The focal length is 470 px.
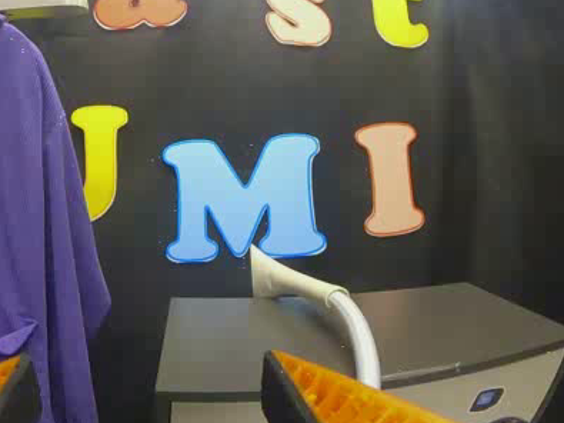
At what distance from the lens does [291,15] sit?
1.088 m

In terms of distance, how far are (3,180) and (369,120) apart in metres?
0.909

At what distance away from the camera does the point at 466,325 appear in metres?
0.568

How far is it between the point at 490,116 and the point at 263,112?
596mm

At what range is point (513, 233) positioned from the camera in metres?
1.056

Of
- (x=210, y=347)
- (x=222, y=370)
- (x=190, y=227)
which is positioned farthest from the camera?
(x=190, y=227)

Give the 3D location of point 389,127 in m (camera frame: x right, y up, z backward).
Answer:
(0.276, 0.228, -1.139)

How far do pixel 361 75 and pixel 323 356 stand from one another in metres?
0.860

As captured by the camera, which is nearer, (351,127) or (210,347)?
(210,347)

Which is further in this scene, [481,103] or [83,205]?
[481,103]

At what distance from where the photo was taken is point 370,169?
1126 millimetres

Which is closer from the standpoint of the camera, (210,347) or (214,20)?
(210,347)

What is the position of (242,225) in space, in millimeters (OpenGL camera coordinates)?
(-87, -35, -1039)

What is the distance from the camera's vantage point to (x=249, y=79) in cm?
105.3

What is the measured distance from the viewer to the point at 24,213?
1.315 ft

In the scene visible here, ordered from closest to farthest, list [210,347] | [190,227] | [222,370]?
[222,370] → [210,347] → [190,227]

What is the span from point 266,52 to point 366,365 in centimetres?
88.3

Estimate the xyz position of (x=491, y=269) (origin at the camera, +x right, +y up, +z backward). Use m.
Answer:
(0.535, -0.173, -1.086)

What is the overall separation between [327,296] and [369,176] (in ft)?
1.941

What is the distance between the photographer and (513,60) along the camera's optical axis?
1032 mm

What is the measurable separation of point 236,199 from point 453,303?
0.556 m

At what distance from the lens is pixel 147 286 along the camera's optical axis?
0.986m

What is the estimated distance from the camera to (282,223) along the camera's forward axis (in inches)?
41.81
